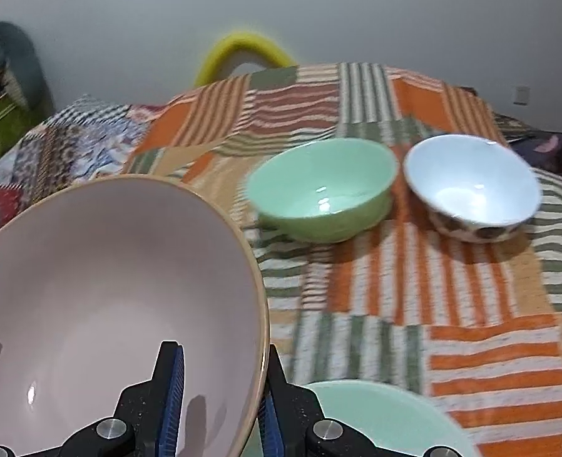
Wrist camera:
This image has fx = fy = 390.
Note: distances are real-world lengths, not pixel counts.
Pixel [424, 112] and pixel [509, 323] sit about 47 cm from each other.
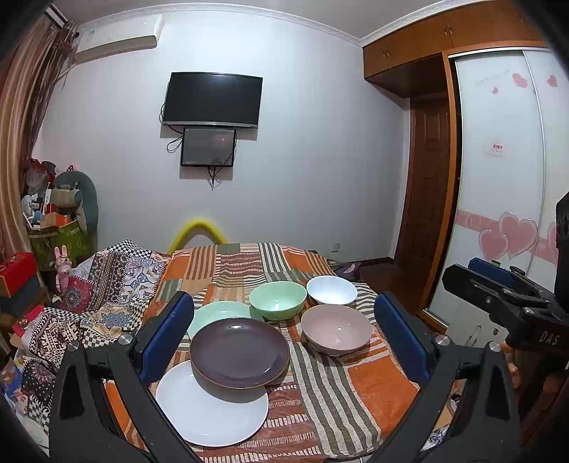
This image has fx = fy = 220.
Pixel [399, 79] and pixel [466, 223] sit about 154 cm from each other.
